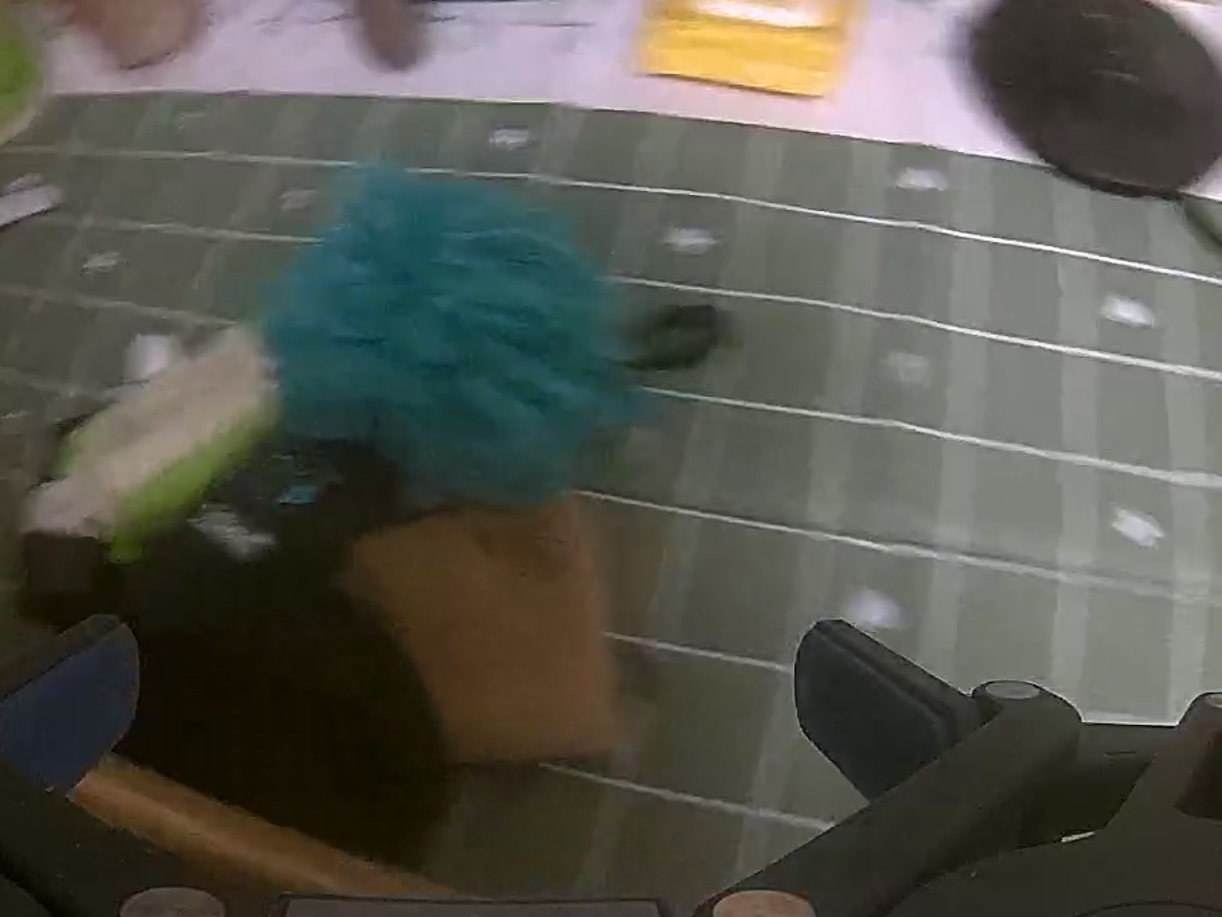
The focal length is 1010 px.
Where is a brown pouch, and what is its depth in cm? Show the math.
Location: (499, 620)
Edges: (400, 648), (609, 624)
Apparent size = √((609 − 400)² + (648 − 624)²) = 210 px
Actual size ≈ 7.1 cm
Distance from the camera = focal length × actual size / apparent size = 1010 × 7.1 / 210 = 34.1 cm
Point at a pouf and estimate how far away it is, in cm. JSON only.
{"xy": [452, 366], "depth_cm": 30.0}
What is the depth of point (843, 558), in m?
0.332
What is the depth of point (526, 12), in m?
0.518
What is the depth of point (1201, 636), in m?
0.279
